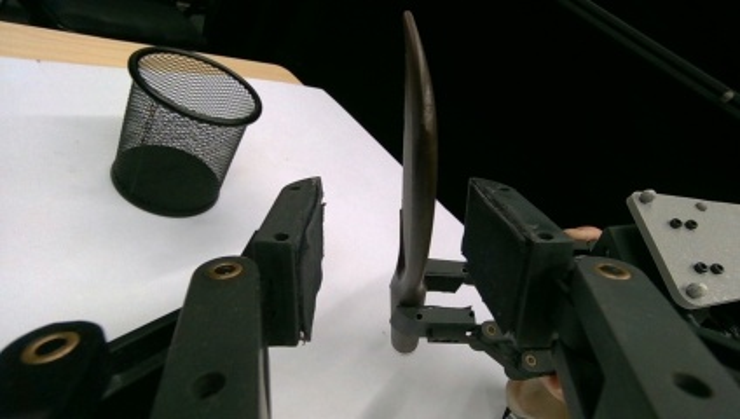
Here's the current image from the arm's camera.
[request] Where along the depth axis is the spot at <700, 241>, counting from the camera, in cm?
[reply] Roughly 15.8cm.
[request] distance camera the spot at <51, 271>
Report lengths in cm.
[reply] Maybe 22.5cm.
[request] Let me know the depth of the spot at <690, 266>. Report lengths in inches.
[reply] It's roughly 6.0in from the lens.
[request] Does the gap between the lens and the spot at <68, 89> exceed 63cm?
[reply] No.
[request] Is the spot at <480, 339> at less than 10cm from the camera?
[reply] No.
